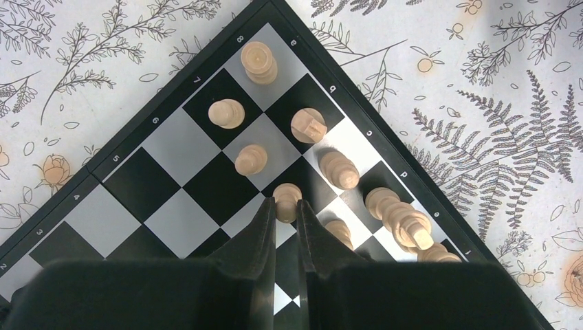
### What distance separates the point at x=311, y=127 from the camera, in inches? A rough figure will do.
approximately 5 inches

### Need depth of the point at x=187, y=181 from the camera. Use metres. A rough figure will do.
approximately 0.17 metres

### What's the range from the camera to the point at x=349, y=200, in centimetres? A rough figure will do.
approximately 17 centimetres

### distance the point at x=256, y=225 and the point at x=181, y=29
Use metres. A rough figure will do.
approximately 0.13 metres

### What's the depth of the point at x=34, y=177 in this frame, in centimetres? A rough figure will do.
approximately 18 centimetres

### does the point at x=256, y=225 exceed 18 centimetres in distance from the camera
no

